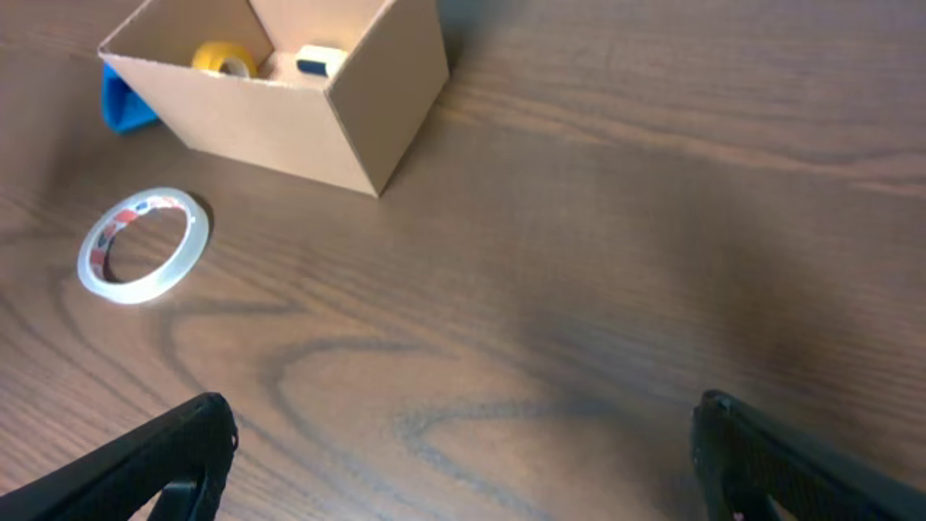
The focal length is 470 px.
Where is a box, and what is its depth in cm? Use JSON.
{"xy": [320, 128], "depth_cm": 29.0}
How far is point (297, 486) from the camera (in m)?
0.252
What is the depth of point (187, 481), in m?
0.082
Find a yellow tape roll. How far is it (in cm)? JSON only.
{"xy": [223, 57], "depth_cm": 38.1}
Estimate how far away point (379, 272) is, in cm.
31.1
